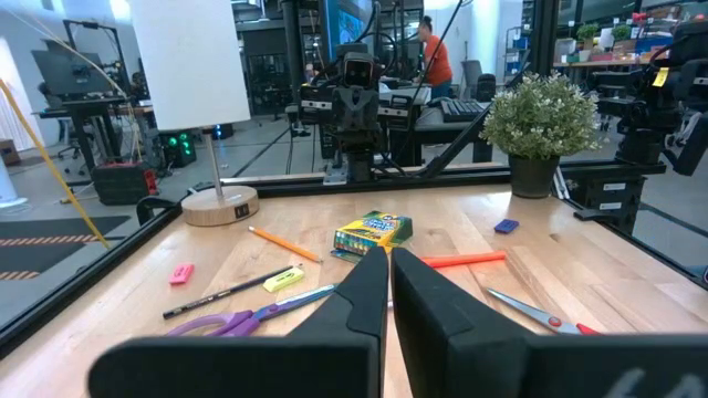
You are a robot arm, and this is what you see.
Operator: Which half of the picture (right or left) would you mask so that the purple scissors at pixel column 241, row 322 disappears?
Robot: left
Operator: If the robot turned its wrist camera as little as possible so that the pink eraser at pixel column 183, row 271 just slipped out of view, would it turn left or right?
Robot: right
